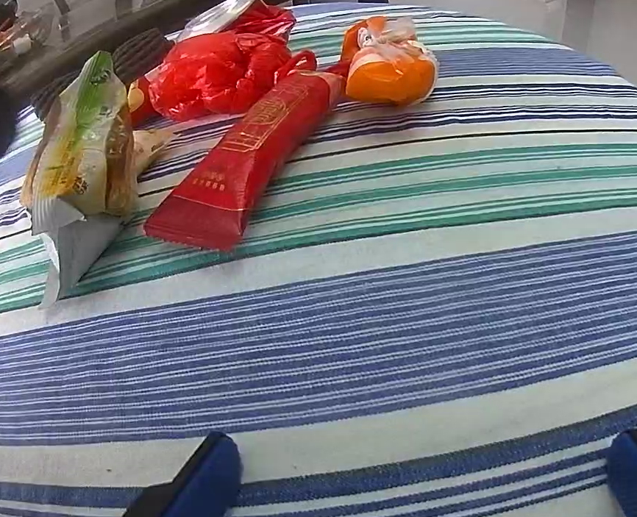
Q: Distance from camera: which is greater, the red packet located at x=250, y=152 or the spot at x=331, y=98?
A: It's the spot at x=331, y=98.
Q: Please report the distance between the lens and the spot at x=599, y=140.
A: The spot at x=599, y=140 sits about 194 millimetres away.
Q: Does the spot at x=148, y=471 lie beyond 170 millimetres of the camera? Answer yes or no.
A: No.
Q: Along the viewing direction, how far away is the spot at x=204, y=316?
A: The spot at x=204, y=316 sits about 155 millimetres away.
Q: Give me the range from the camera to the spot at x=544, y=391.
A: Somewhere near 111 millimetres.
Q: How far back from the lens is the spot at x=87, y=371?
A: 149 millimetres, roughly.
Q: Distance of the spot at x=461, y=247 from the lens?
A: Close to 156 millimetres.
